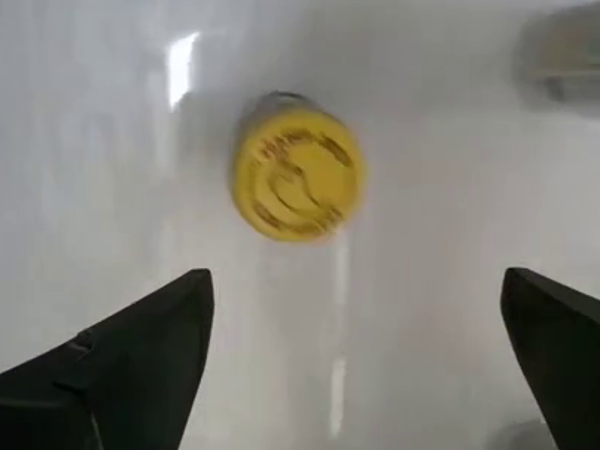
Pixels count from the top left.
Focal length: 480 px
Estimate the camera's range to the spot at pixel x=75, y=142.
268 millimeters

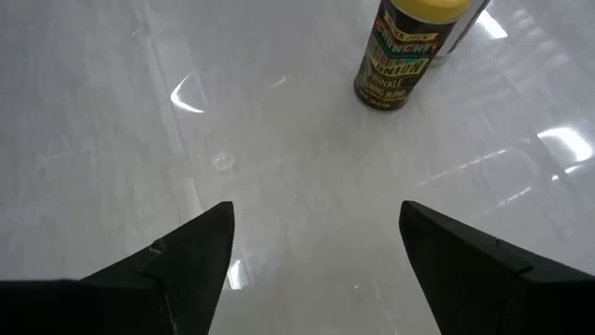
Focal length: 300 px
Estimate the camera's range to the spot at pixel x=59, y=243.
215 millimeters

